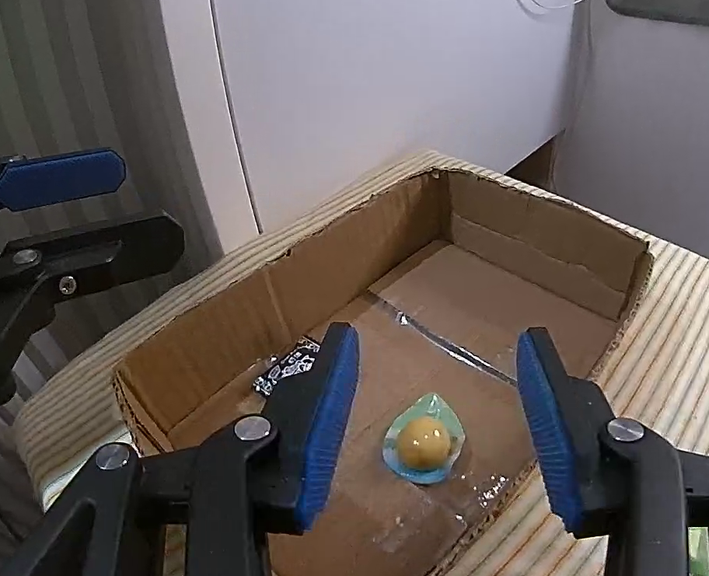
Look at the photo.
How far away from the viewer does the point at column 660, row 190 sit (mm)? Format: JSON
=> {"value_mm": 683}
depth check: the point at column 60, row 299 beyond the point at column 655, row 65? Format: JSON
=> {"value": false}
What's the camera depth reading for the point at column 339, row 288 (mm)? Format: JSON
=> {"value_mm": 308}
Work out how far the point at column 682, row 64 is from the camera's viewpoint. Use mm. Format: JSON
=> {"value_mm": 534}
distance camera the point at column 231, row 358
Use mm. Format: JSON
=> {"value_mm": 267}
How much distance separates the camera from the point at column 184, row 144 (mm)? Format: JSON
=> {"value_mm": 316}
